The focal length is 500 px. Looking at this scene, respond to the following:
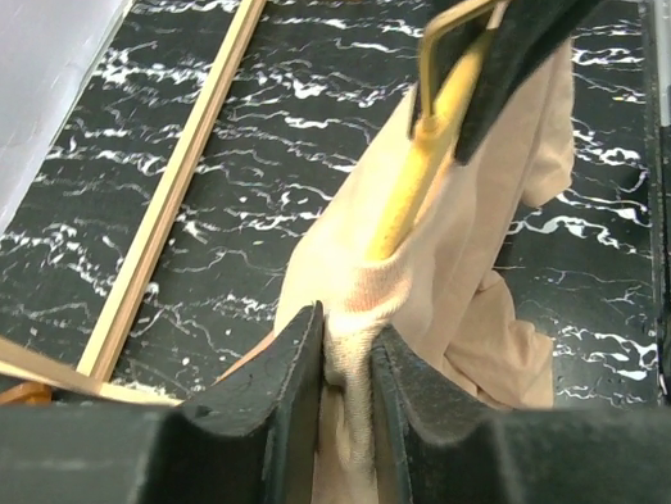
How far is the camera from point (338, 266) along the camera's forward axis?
131 mm

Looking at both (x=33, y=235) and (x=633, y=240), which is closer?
(x=633, y=240)

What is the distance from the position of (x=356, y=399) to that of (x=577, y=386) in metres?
0.415

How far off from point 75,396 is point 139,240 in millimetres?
161

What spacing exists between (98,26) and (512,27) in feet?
2.413

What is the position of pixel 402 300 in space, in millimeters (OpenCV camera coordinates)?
(17, 12, 128)

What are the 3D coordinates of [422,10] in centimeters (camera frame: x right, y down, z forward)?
(12.1, -33.3, 69.4)

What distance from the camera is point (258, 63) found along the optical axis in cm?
66.6

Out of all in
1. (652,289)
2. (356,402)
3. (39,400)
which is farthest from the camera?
(652,289)

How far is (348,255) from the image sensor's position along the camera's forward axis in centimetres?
12.9

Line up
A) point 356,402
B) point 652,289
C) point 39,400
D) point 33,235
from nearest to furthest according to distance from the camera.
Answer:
point 356,402 → point 39,400 → point 652,289 → point 33,235

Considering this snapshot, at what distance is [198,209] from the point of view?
1.870 feet

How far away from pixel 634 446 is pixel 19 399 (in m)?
0.529

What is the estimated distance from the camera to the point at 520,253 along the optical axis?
0.523 meters

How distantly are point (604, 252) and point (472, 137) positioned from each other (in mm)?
452

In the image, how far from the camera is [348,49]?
2.196 feet

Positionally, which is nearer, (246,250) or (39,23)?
(246,250)

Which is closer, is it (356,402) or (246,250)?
(356,402)

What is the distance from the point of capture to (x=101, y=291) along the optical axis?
53.3cm

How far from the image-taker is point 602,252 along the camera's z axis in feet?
1.698

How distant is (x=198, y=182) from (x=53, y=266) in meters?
0.180

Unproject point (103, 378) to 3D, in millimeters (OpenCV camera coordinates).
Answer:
(-217, 119, 472)

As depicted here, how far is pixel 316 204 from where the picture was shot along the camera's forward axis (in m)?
0.565
